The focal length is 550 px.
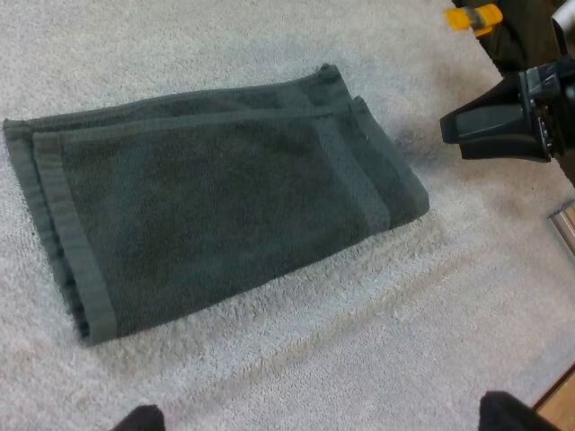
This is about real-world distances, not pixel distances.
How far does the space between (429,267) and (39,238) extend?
288 mm

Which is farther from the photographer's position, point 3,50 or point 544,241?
point 544,241

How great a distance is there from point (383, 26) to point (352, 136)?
0.147 metres

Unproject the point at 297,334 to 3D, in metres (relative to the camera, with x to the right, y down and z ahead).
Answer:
(0.000, 0.074, 0.366)

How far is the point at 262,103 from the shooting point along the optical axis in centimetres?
42.1

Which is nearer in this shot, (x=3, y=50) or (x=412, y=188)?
(x=3, y=50)

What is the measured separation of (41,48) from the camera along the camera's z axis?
34.5cm

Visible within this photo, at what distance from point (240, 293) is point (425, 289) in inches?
6.32

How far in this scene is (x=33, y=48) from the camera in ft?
1.121

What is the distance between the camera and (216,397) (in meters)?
0.326

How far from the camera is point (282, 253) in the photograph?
38.3cm

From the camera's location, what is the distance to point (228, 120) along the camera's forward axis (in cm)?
40.1

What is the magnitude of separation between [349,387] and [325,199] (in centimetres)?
13.7

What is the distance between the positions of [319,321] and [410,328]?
0.080 metres

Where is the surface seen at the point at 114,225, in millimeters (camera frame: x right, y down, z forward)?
(-112, 1, 335)

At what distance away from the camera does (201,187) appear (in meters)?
0.373

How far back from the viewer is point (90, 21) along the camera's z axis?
14.58 inches

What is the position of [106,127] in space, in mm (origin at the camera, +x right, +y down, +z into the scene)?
(-123, -63, 355)

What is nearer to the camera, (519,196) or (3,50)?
(3,50)

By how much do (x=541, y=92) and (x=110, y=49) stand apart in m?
0.303

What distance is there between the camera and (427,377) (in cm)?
40.7
